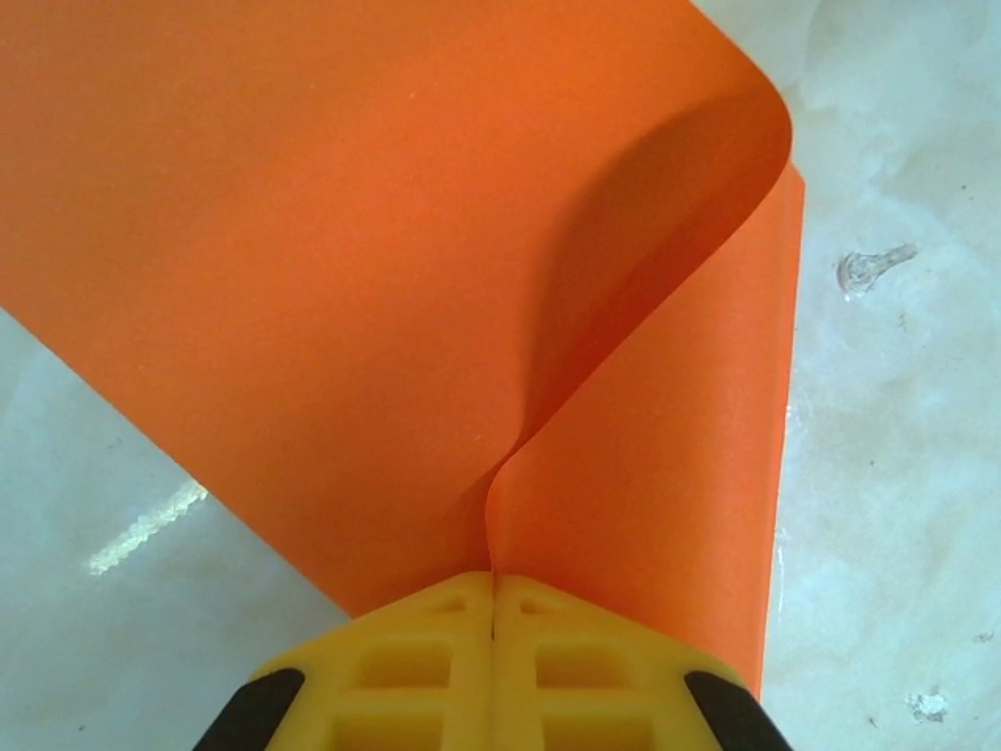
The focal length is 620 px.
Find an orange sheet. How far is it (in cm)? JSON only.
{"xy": [383, 254], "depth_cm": 8.5}
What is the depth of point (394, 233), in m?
0.085
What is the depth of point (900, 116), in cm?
9.5
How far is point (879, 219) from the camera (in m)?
0.096
